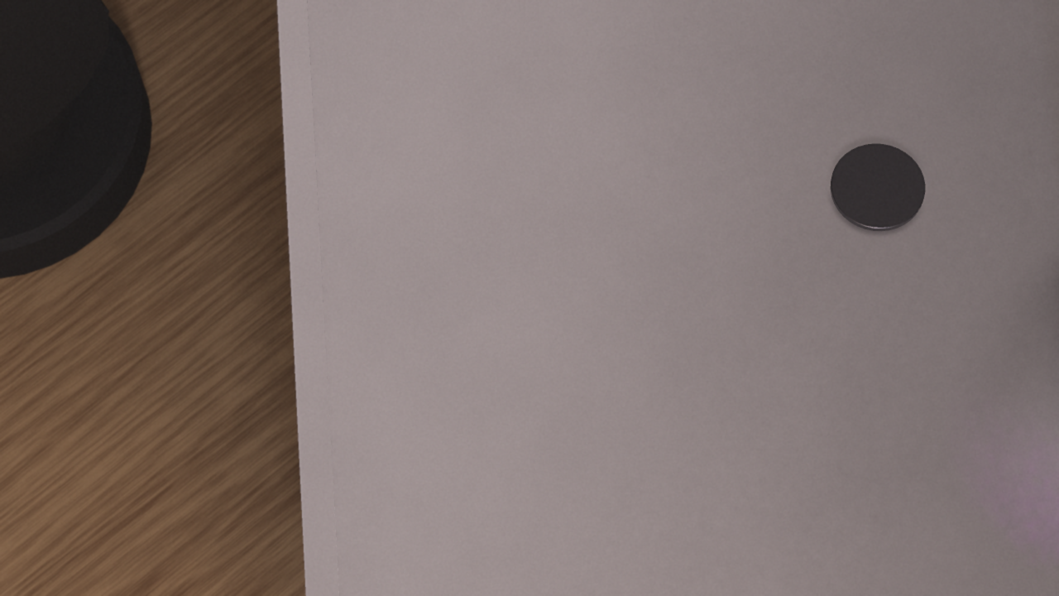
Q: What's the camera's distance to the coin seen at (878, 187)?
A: 64.2 cm
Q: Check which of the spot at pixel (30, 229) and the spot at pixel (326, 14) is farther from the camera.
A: The spot at pixel (30, 229)
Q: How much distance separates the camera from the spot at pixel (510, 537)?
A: 60.8 cm
